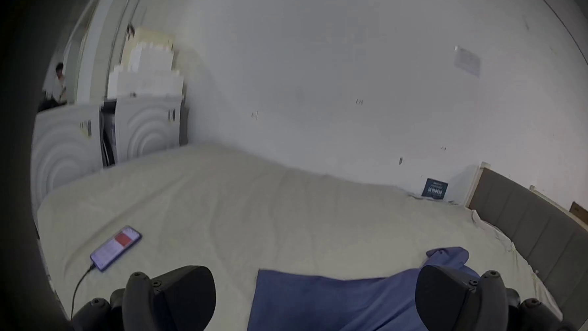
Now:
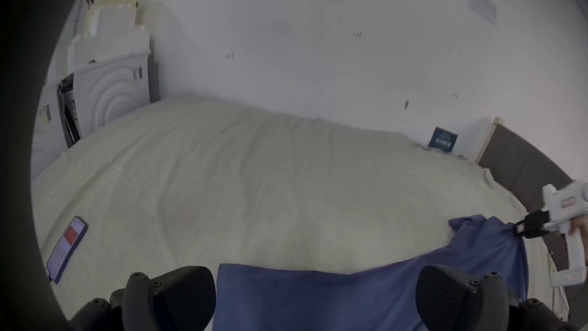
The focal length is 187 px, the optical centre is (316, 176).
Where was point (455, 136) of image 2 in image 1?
[446, 184]
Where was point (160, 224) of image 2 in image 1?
[212, 242]
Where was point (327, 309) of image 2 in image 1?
[329, 300]
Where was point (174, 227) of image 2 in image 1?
[224, 245]
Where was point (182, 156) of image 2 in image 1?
[222, 197]
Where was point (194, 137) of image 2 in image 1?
[229, 183]
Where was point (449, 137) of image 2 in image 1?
[440, 186]
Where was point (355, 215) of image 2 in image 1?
[352, 246]
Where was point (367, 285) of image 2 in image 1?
[357, 288]
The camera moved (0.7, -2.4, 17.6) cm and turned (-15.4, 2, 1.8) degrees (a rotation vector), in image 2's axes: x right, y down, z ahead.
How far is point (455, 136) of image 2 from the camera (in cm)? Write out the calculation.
Same point in image 1: (446, 184)
Lens distortion: too large to triangulate
Estimated depth ≈ 90.3 cm
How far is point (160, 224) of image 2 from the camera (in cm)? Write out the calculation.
Same point in image 1: (212, 242)
Lens distortion: too large to triangulate
Estimated depth ≈ 25.2 cm
